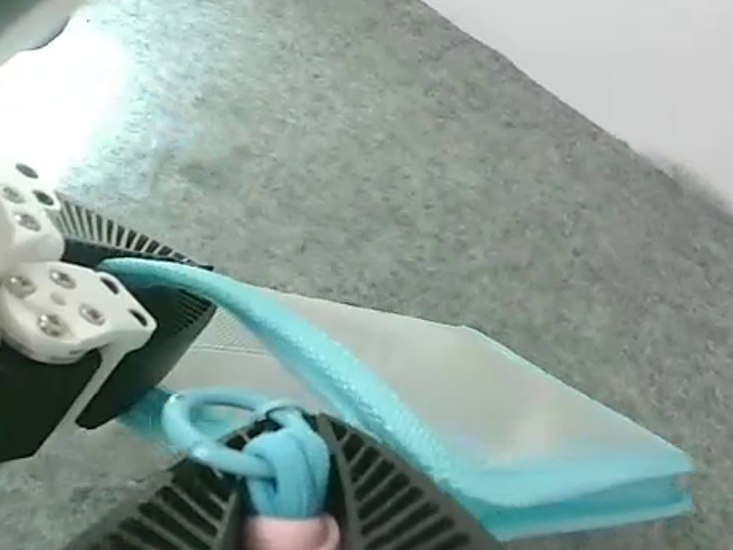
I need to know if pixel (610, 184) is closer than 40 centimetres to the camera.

no

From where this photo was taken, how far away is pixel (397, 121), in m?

I'd estimate 0.522 metres.

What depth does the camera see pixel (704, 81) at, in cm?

Approximately 53.3 centimetres.

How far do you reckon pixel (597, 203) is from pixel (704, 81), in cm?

Roughly 12.0 centimetres in a straight line.

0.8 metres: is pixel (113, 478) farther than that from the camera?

no

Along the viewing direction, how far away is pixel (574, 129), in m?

Estimated at 0.559 metres.

